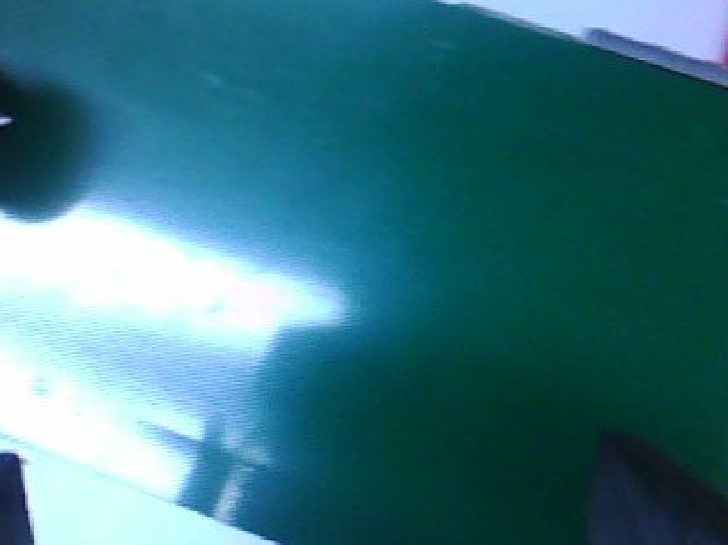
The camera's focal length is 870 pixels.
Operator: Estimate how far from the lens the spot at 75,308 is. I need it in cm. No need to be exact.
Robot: It's about 22 cm away.
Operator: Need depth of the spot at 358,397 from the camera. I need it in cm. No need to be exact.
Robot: About 22 cm.
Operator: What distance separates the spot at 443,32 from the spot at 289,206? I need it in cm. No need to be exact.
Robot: Close to 6 cm.
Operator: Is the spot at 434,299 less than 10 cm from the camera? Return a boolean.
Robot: false
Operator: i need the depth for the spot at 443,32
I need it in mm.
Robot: It's 231 mm away.
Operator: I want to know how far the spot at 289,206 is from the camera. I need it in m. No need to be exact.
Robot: Somewhere near 0.23 m.
